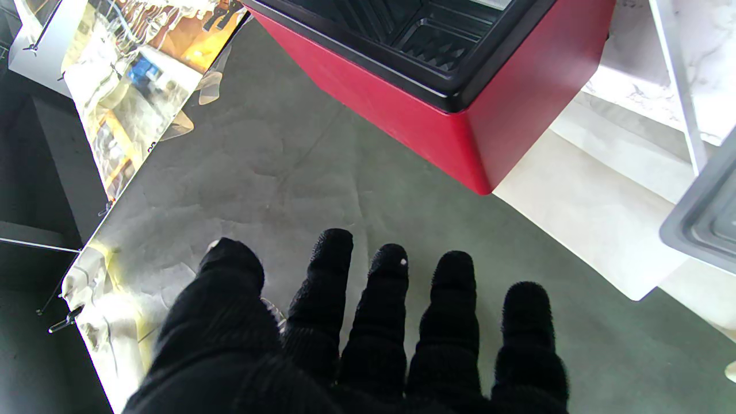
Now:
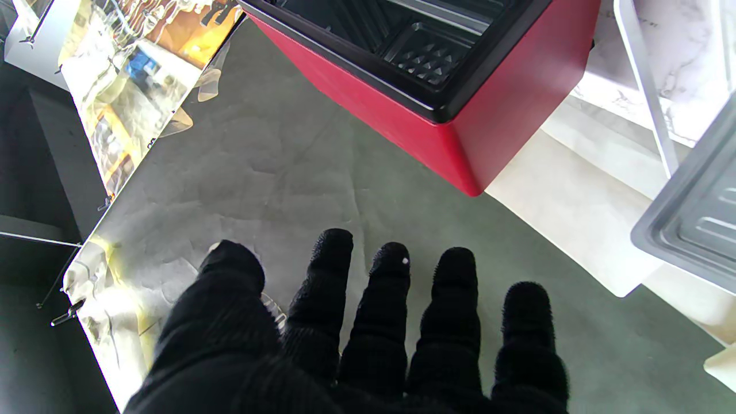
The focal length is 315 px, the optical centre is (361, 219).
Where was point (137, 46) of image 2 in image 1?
[139, 52]
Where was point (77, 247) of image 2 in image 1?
[77, 253]
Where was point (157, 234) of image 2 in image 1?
[156, 238]
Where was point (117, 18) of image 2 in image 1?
[120, 25]
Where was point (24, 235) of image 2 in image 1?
[23, 241]
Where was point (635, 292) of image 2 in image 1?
[650, 296]
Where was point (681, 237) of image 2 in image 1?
[715, 233]
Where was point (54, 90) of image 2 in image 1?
[57, 97]
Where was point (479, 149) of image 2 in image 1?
[492, 143]
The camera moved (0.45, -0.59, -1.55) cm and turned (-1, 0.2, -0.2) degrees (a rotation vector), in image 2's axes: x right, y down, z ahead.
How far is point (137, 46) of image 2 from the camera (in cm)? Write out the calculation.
Match in image 1: (139, 52)
Lens distortion: small
With the camera's turn undone = (139, 52) rotated by (1, -0.2, 0.2) degrees = (136, 44)
Parallax in y = 44 - 46 = -2 px, too small to triangulate
Estimated depth ≈ 167.7 cm
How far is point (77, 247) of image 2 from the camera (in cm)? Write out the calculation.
Match in image 1: (77, 253)
Lens distortion: small
With the camera's turn undone = (77, 253) rotated by (1, -0.2, 0.2) degrees = (75, 247)
Parallax in x = 75 - 77 = -2 px, too small to triangulate
Estimated depth ≈ 281.7 cm
